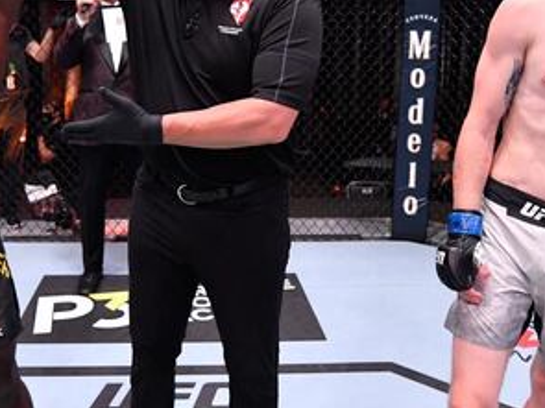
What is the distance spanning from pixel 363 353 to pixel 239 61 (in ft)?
6.06

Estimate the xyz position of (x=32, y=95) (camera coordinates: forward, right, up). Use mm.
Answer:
(5070, -2000, 905)

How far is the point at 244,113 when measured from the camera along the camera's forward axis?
1.41 metres

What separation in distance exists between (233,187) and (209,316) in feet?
6.05

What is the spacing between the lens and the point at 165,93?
5.42ft

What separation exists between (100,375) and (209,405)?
514mm

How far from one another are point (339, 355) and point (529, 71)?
1.71 meters

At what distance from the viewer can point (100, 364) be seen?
287 centimetres

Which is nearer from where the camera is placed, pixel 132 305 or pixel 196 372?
pixel 132 305

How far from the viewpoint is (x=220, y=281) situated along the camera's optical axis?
5.66ft

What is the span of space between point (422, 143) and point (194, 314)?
1.96m

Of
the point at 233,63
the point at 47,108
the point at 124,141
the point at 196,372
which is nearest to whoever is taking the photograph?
the point at 124,141

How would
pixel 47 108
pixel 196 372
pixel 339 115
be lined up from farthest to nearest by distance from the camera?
1. pixel 339 115
2. pixel 47 108
3. pixel 196 372

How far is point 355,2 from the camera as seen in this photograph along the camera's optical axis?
5.60 m

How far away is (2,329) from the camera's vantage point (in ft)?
5.51

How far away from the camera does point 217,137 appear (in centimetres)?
140

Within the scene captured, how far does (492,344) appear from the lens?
5.80 feet

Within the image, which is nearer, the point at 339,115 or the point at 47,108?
the point at 47,108

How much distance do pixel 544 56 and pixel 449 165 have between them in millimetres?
3407

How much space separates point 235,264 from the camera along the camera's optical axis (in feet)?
5.61

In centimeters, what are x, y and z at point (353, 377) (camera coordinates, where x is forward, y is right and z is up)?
(286, 32, -72)

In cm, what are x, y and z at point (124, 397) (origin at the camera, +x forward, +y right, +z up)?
(262, -61, -77)

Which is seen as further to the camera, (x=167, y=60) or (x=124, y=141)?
(x=167, y=60)
